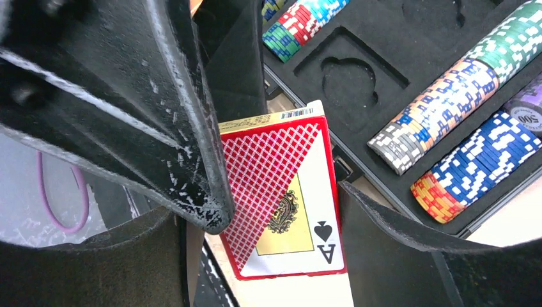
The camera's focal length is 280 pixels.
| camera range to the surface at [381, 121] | 24.6 centimeters |
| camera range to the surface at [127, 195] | 36.1 centimeters |
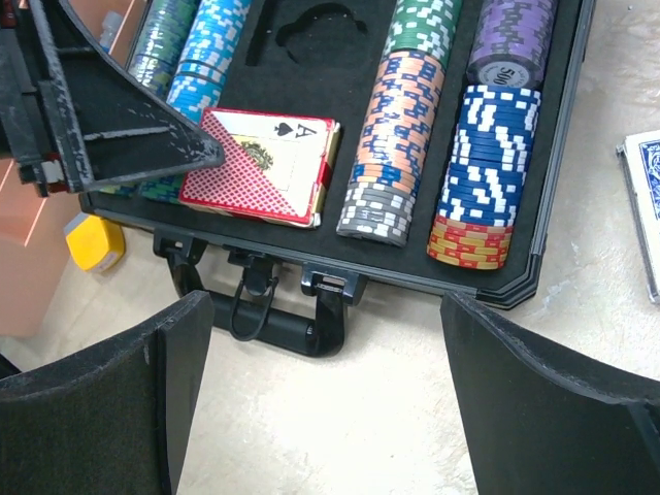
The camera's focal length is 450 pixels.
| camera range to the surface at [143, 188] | 30.1 centimeters |
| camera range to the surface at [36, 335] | 40.6 centimeters |
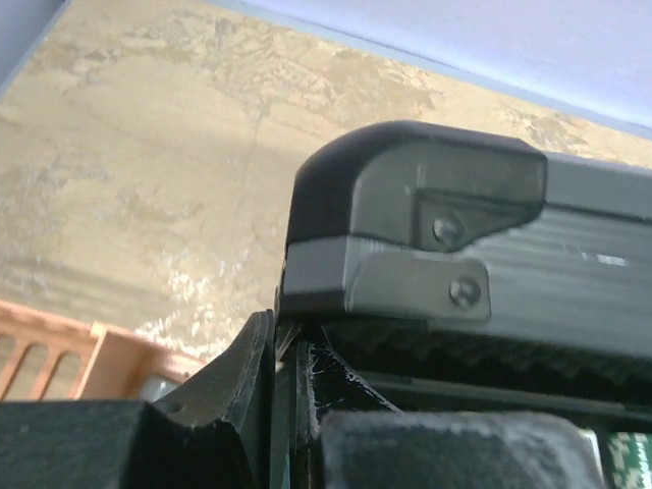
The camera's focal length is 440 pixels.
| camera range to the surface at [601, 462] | 27.8 centimeters |
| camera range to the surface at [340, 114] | 42.1 centimeters |
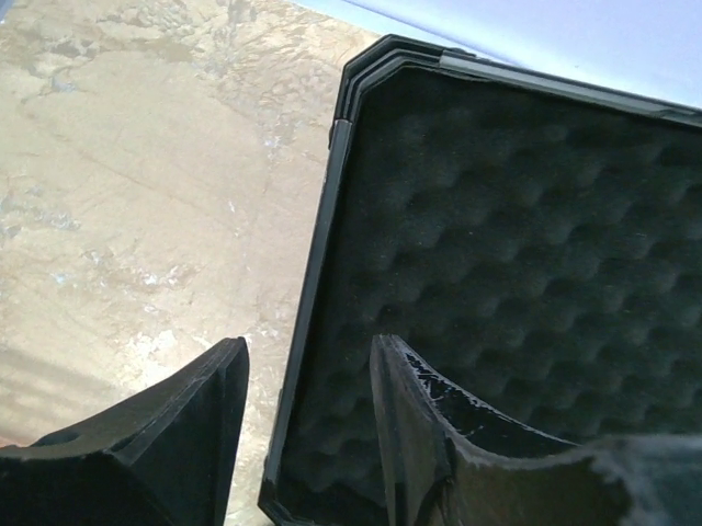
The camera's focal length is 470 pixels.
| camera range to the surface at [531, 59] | 37.5 centimeters |
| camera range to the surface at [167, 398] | 9.1 centimeters |
